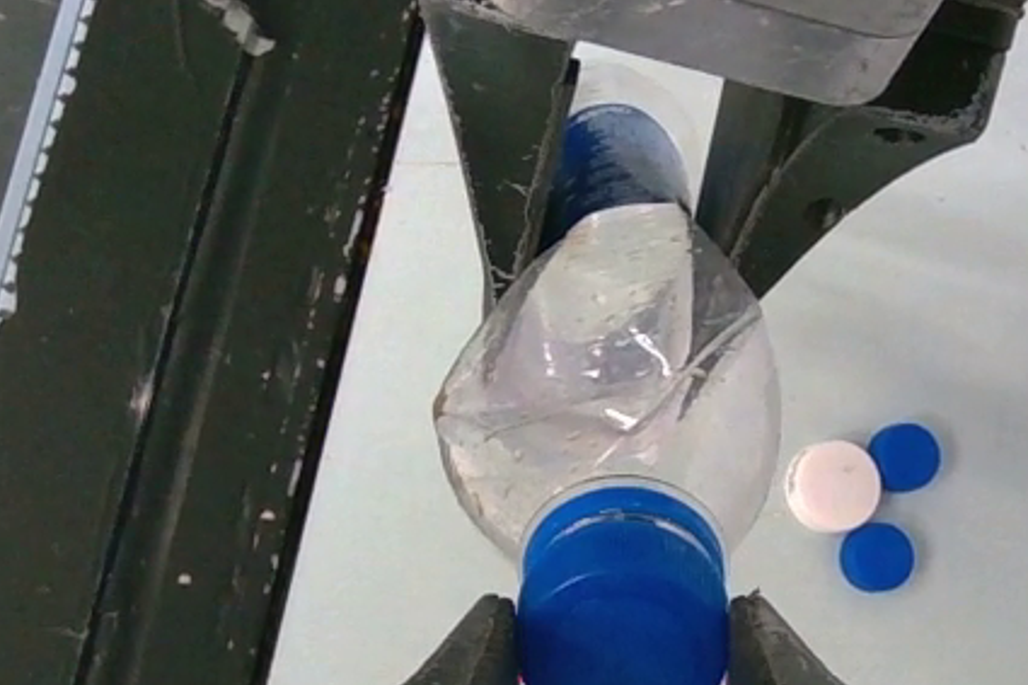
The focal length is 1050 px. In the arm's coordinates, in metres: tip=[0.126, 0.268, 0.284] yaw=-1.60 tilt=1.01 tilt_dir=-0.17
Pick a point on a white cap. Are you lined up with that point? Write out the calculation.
White cap: at (828, 482)
Spot straight below the gripper: (622, 615)
Error right in the image ≈ 0.144 m
Error up in the image ≈ 0.052 m
Image right, in the arm's axes = (cos(yaw), sin(yaw)) = (cos(-1.60), sin(-1.60)) = (-0.029, -1.000)
Image up, in the arm's axes = (-sin(yaw), cos(yaw)) = (1.000, -0.029)
Move = error right · image right + error up · image up = 0.144 · (-0.029, -1.000) + 0.052 · (1.000, -0.029) = (0.048, -0.146) m
Target = tip + move = (0.126, 0.268) + (0.048, -0.146) = (0.174, 0.122) m
Length of the move = √(0.048² + (-0.146)²) = 0.154 m
Lined up (within 0.02 m)? 0.154 ≥ 0.02, so no
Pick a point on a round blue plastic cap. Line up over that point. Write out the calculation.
Round blue plastic cap: at (901, 446)
Spot straight below the gripper: (622, 615)
Error right in the image ≈ 0.177 m
Error up in the image ≈ 0.068 m
Image right, in the arm's axes = (cos(yaw), sin(yaw)) = (cos(-1.60), sin(-1.60)) = (-0.029, -1.000)
Image up, in the arm's axes = (-sin(yaw), cos(yaw)) = (1.000, -0.029)
Move = error right · image right + error up · image up = 0.177 · (-0.029, -1.000) + 0.068 · (1.000, -0.029) = (0.063, -0.179) m
Target = tip + move = (0.126, 0.268) + (0.063, -0.179) = (0.189, 0.089) m
Length of the move = √(0.063² + (-0.179)²) = 0.190 m
Already lined up (within 0.02 m)? 0.190 ≥ 0.02, so no
